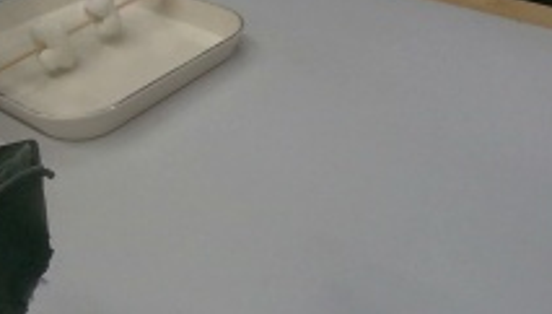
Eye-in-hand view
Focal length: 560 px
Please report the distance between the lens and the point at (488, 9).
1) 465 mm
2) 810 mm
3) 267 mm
1)
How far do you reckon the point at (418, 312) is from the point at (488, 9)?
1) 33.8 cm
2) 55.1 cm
1)
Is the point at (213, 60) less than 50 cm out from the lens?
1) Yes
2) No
1)
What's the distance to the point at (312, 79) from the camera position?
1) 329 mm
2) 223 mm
1)
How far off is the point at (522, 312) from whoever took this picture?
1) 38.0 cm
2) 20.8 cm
2)
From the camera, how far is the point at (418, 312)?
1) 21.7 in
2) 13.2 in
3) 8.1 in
3)
